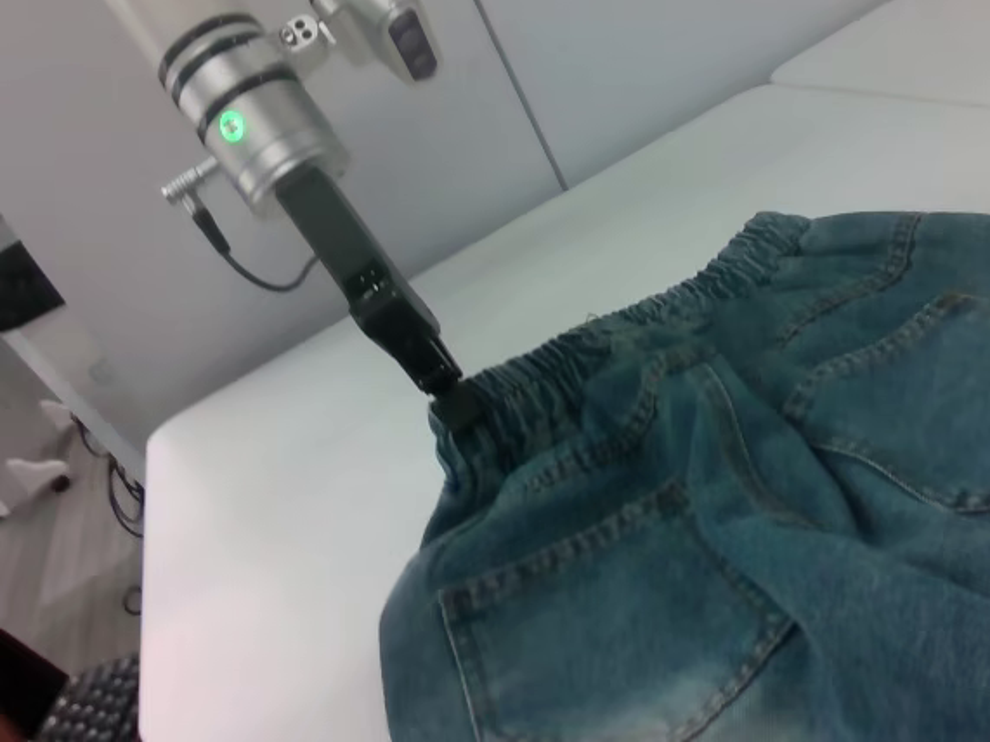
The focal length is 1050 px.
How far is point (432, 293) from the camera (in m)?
0.842
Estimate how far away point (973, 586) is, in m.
0.323
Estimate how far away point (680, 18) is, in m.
0.911
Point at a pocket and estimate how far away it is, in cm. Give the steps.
Position in the image: (618, 633)
Edge pixels: (470, 711), (742, 580)
Size in the image = √((742 - 470)² + (711 - 580)²) = 302 px
Physical size ≈ 11.0 cm
Depth = focal length · physical size / size in the image = 1050 · 11.0 / 302 = 38.2 cm
